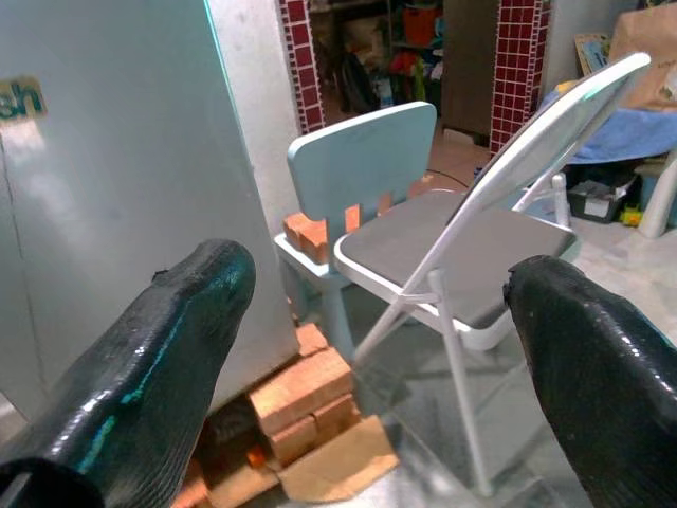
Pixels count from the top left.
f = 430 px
The distance from the camera to the spot at (259, 94) comes out to 955 mm.
Measured from the camera, the spot at (86, 25) is 474 mm away.
The camera is separated from the spot at (360, 206) by 893 mm.
